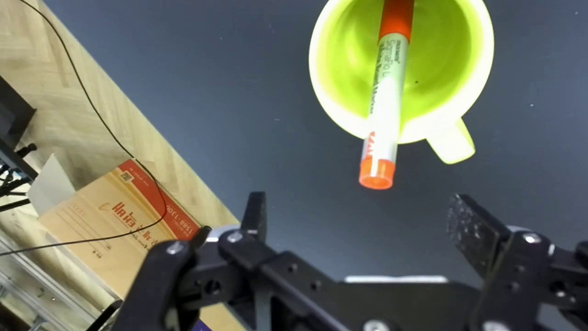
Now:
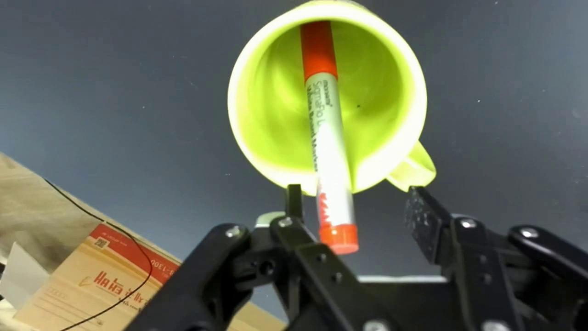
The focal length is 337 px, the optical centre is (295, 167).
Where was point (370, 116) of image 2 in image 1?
[424, 93]
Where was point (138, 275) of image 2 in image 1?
[152, 215]
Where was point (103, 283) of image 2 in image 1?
[120, 213]
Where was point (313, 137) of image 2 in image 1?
[375, 85]
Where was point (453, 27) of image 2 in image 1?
[527, 28]
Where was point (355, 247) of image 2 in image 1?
[390, 182]
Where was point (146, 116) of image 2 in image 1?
[221, 48]
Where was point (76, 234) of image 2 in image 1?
[106, 163]
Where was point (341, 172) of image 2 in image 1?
[392, 119]
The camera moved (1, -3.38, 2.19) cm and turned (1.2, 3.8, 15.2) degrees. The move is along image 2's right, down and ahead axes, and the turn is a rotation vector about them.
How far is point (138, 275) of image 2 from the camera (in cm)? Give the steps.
Same point in image 1: (152, 215)
Lens distortion: small
Without the rotation = (152, 215) rotated by (-1.2, -3.8, -15.2) degrees = (144, 264)
Shift in y = 264 - 275 = -11 px
Pixels from centre = 264 - 167 = 97 px
Depth = (focal length * move down - pixels from centre * move ahead) / shift = (337 * (-3.38) - 97 * 2.19) / (-11) = (-1139.06 - 212.43) / (-11) = -1351.49 / (-11) = 122.9 cm
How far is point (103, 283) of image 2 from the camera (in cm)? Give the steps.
Same point in image 1: (120, 213)
Lens distortion: small
Without the rotation = (120, 213) rotated by (-1.2, -3.8, -15.2) degrees = (110, 271)
Shift in y = 271 - 283 = -12 px
Pixels from centre = 271 - 167 = 104 px
Depth = (focal length * move down - pixels from centre * move ahead) / shift = (337 * (-3.38) - 104 * 2.19) / (-12) = (-1139.06 - 227.76) / (-12) = -1366.82 / (-12) = 113.9 cm
